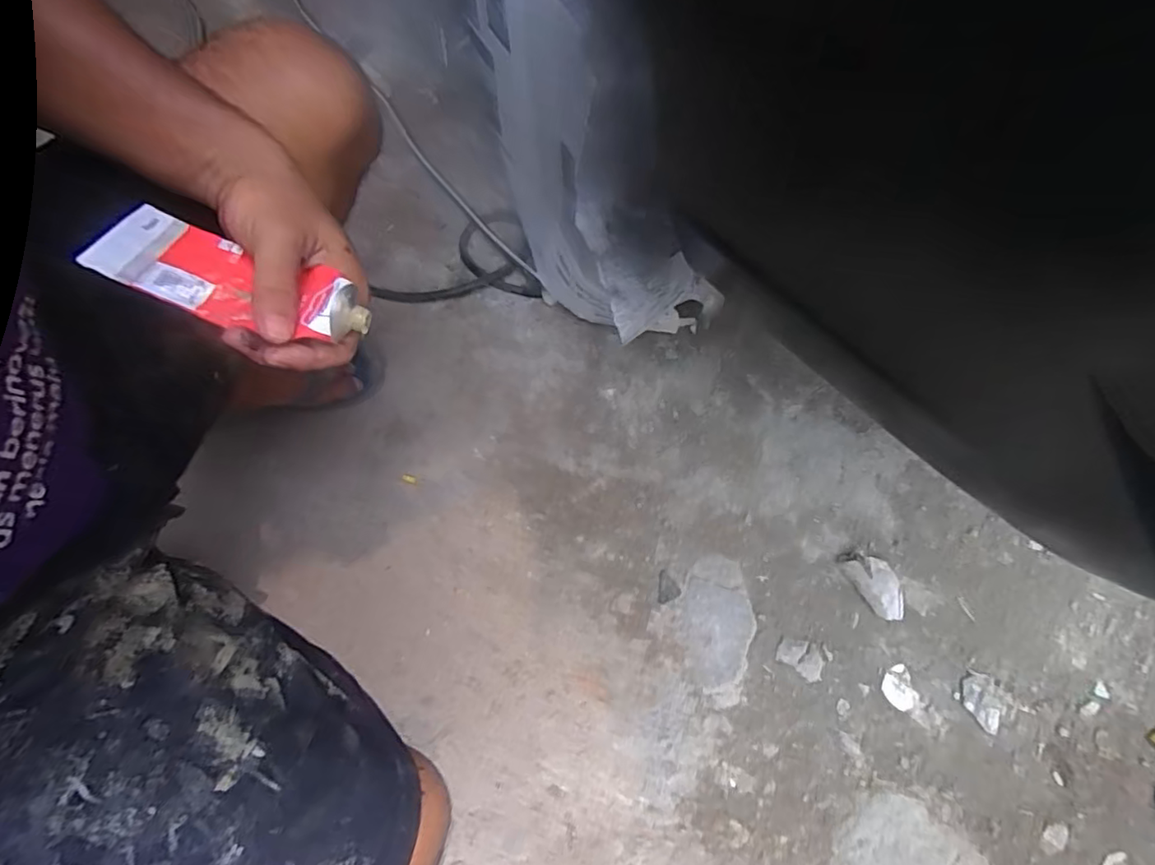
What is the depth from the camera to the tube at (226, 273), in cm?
34.5
